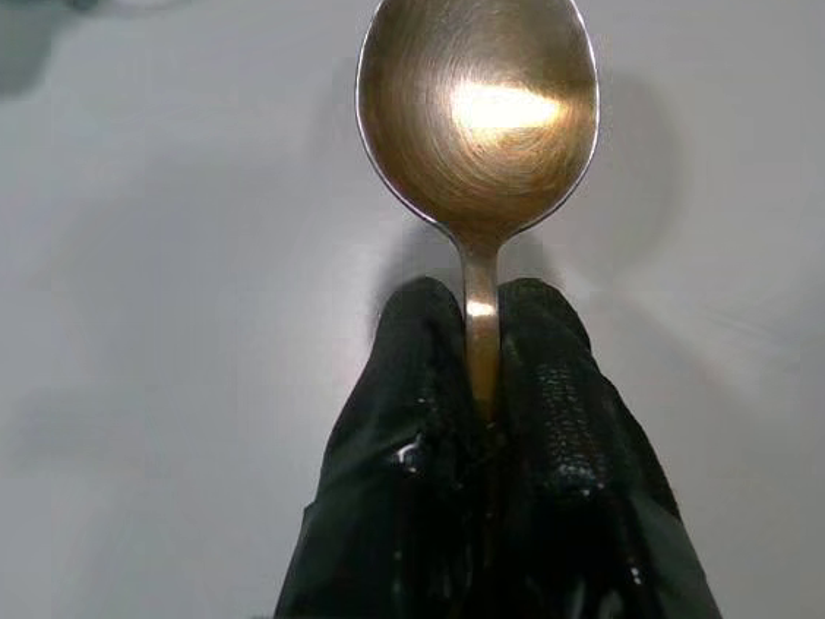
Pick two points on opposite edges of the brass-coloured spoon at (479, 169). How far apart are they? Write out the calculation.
Actual size ≈ 4.0 cm
Edges: (405, 202), (597, 118)
Apparent size = √((597 - 405)² + (202 - 118)²) = 210 px
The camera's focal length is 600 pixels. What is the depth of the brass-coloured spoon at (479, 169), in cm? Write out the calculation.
Depth = focal length × actual size / apparent size = 600 × 4.0 / 210 = 11.4 cm
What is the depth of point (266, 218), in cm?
13.7
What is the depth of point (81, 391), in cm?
12.1
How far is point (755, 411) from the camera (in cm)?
11.9
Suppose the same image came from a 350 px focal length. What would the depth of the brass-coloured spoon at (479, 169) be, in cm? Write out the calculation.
Depth = focal length × actual size / apparent size = 350 × 4.0 / 210 = 6.7 cm
